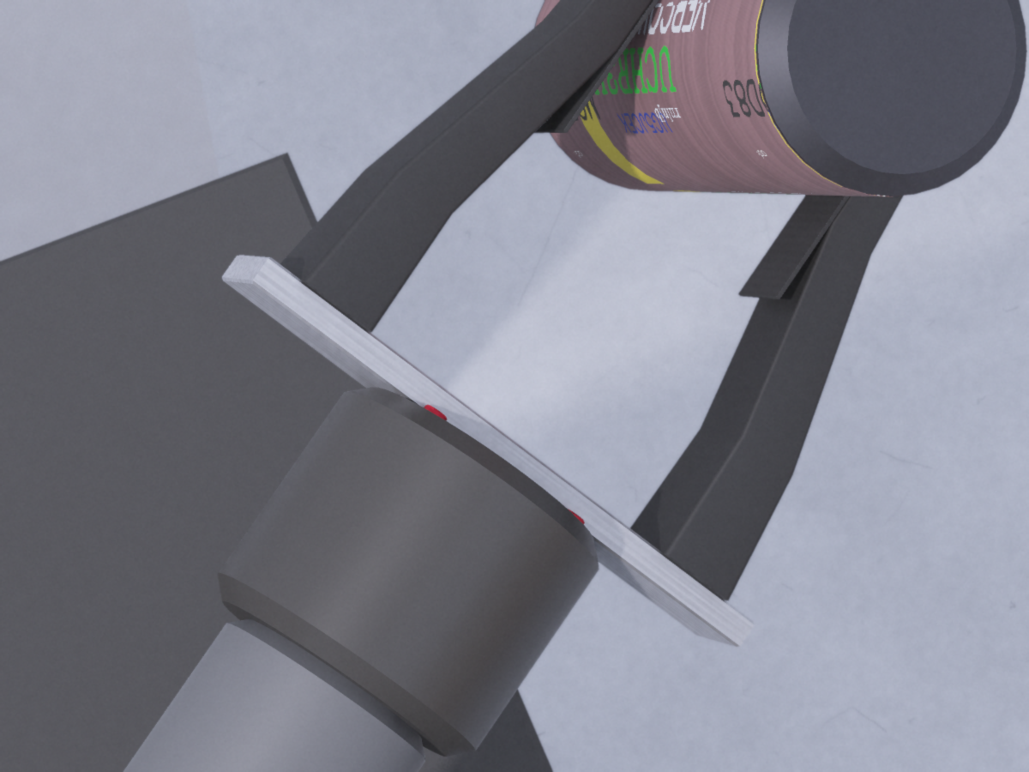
Q: Which has the lower depth value, pixel 29,215 or pixel 933,196?
A: pixel 29,215
Q: What distance is there between pixel 198,750 and pixel 304,638?
A: roughly 0.03 m
Q: What's the range from the camera to pixel 304,638?
A: roughly 0.80 m
